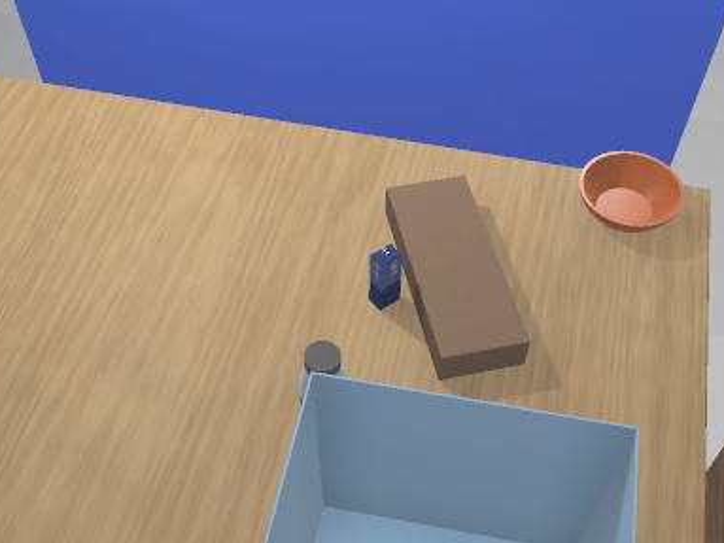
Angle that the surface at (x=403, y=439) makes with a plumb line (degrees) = 0
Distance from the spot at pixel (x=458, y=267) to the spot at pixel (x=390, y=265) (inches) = 2.9
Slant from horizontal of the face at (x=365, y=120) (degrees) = 90
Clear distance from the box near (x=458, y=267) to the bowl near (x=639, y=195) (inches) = 4.5
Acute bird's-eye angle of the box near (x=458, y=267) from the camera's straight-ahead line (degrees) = 13
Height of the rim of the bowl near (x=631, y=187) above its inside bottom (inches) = 1.3
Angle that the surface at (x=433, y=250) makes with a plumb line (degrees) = 90
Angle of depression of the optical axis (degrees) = 51
